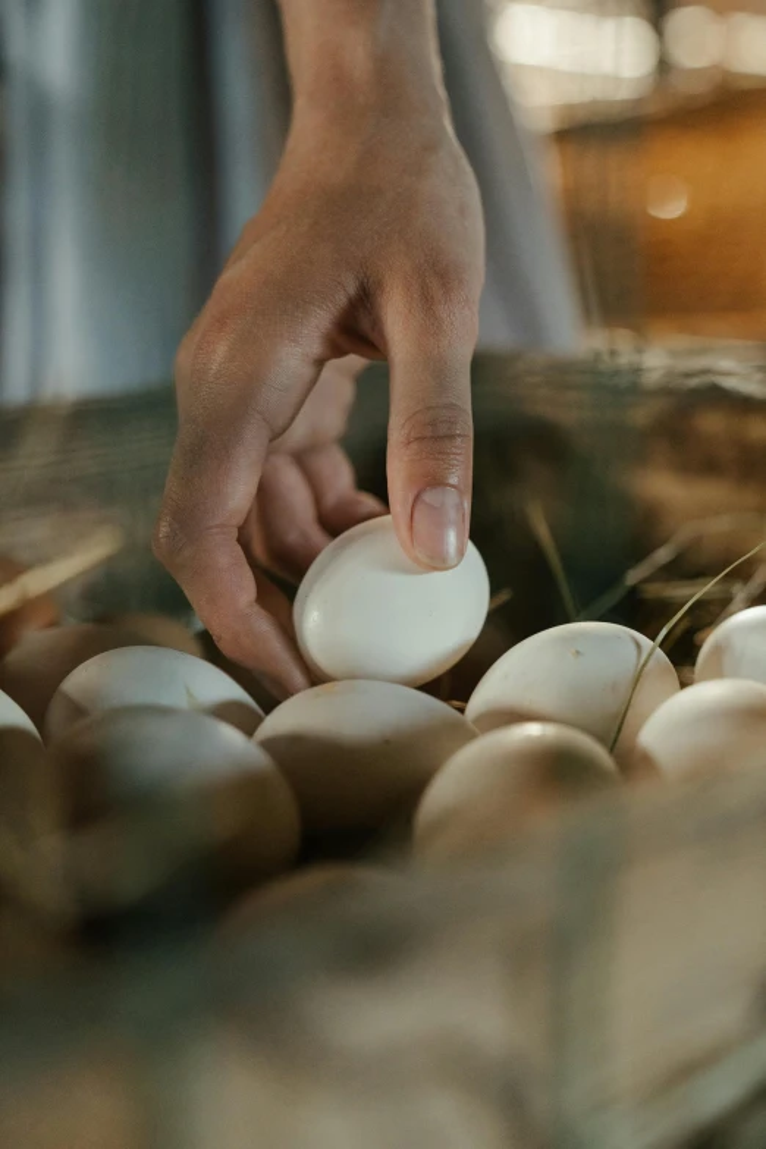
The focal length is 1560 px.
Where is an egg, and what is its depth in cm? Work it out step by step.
Pixel: (170, 803)
Edges: (62, 785), (297, 821)
Apparent span = sqrt((297 - 62)**2 + (821 - 785)**2) = 238 px
Real span ~ 5.2 cm
Distance from the camera = focal length * real span / apparent span = 1560 * 5.2 / 238 = 34.1 cm
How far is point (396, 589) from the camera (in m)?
0.436
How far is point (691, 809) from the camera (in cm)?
29.0
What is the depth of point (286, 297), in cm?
48.1
